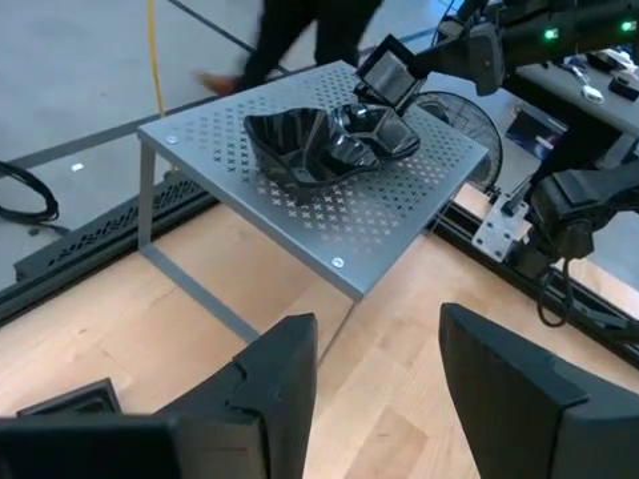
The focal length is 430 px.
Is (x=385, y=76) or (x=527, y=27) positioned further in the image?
(x=385, y=76)

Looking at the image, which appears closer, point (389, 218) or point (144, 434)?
point (144, 434)

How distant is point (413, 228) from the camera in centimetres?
36.8

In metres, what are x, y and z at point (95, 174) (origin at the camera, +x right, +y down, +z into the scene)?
(-0.857, -0.247, 1.673)

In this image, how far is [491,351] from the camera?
76mm

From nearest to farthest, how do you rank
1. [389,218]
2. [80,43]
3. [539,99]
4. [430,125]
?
1. [389,218]
2. [430,125]
3. [539,99]
4. [80,43]

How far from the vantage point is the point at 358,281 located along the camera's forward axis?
1.006 feet

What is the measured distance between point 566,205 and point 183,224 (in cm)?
45.8

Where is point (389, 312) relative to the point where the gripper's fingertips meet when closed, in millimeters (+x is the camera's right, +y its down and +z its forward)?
(68, 65, 393)

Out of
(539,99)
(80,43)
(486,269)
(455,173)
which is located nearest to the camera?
(455,173)

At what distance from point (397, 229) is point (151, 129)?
218 mm

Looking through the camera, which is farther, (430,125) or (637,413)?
(430,125)

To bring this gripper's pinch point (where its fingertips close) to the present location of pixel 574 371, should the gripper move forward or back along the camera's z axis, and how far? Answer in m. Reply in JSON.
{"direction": "back", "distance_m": 0.042}

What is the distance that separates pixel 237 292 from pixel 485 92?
309 millimetres

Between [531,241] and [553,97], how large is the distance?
1.351 ft

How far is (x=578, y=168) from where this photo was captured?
899mm

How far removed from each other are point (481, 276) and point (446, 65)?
292 millimetres

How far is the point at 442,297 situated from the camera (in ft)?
1.779

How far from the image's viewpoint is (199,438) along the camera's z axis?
0.129ft

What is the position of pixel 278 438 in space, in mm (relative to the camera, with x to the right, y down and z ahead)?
(-6, 31, 67)

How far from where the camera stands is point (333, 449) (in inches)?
14.67

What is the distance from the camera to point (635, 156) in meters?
0.840

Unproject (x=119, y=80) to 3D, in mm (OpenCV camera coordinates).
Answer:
(-996, -791, 2173)

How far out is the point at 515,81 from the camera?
0.848 metres

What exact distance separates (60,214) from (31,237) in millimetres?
135

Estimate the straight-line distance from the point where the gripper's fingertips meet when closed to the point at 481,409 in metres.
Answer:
0.035

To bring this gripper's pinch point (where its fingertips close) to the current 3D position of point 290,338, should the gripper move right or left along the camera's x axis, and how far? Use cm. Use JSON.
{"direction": "left", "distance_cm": 2.0}
